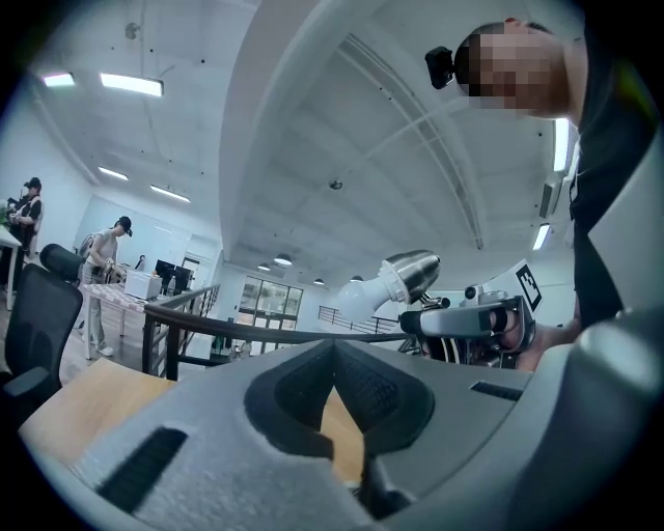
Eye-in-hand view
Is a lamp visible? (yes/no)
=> yes
